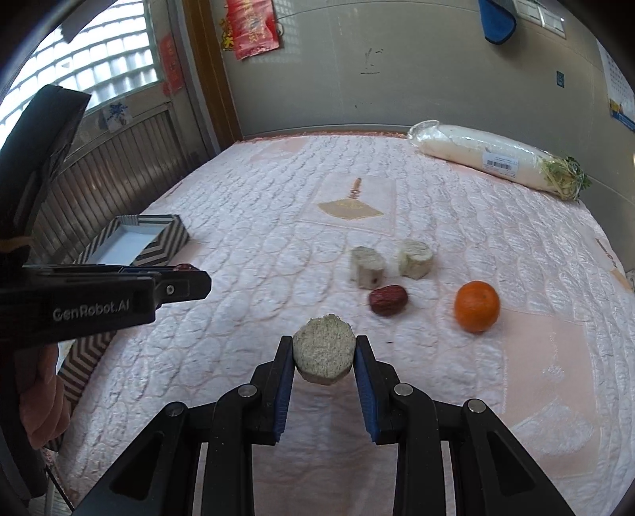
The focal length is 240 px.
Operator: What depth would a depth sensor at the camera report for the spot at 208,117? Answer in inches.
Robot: It's 23.3 in away.
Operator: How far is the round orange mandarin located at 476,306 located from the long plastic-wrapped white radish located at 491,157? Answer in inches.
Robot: roughly 11.4 in
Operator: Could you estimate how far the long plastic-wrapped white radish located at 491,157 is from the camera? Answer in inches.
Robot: 10.4 in or so.
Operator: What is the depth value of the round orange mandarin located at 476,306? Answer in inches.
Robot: That's 5.2 in.
